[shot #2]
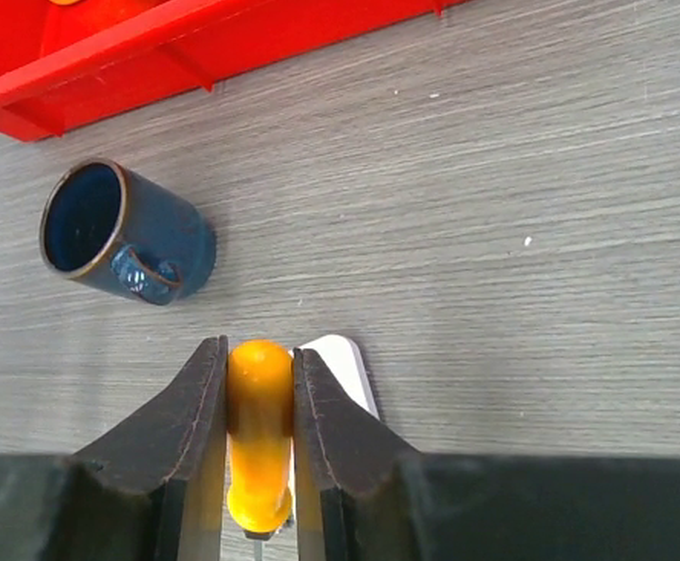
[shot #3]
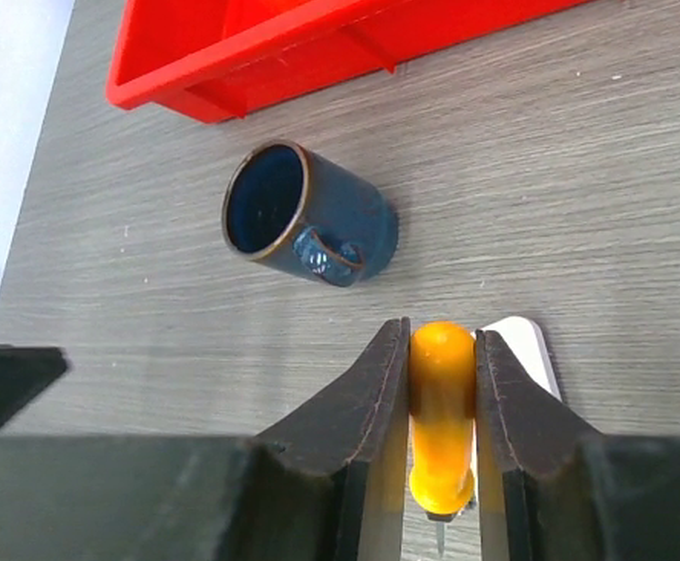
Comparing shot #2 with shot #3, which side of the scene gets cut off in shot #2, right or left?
left

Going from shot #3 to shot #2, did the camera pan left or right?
right

